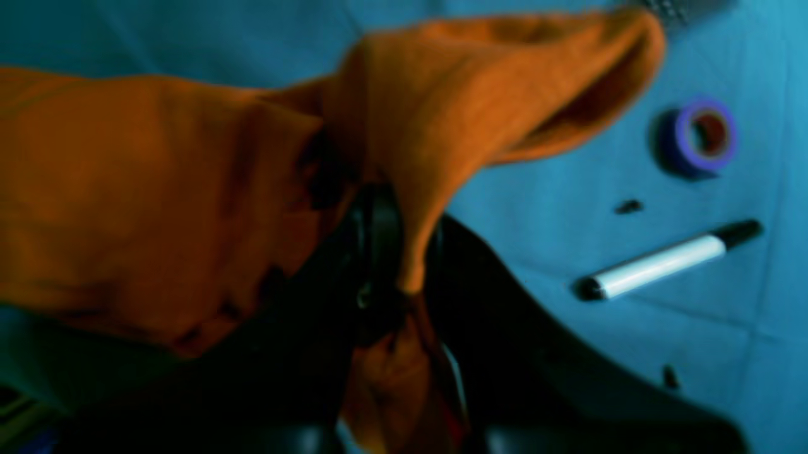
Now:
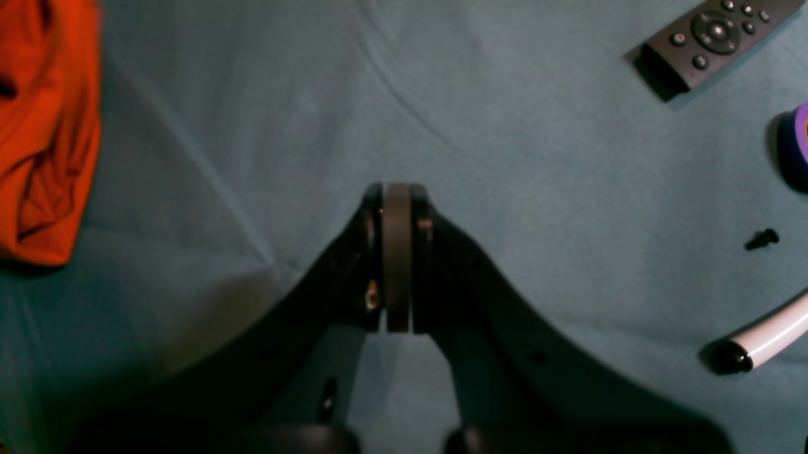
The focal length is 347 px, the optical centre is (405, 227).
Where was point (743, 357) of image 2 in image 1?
[603, 291]
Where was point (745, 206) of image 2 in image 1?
[623, 180]
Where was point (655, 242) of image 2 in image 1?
[556, 202]
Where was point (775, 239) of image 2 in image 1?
[638, 209]
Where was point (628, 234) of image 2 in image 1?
[537, 194]
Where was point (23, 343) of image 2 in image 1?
out of view
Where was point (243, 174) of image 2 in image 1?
hidden
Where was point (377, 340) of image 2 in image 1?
hidden
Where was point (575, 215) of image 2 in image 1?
[500, 175]
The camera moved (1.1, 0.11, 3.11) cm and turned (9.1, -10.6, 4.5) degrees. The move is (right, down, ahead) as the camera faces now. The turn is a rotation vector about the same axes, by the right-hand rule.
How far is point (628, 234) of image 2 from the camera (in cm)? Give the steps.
Same point in image 1: (537, 194)
Lens distortion: small
Without the rotation = (537, 194) rotated by (-9.1, 10.6, -4.5) degrees = (615, 235)
Parallax in x = 615 - 628 = -13 px
Pixels from centre = 615 - 405 = 210 px
Depth = (focal length × move right - pixels from centre × move ahead) / parallax = (347 × 1.1 - 210 × 3.11) / (-13) = (381.7 - 653.1) / (-13) = -271.4 / (-13) = 20.9 cm
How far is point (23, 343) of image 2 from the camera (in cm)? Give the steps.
Same point in image 1: out of view, so can't triangulate
Depth ≈ 20.3 cm
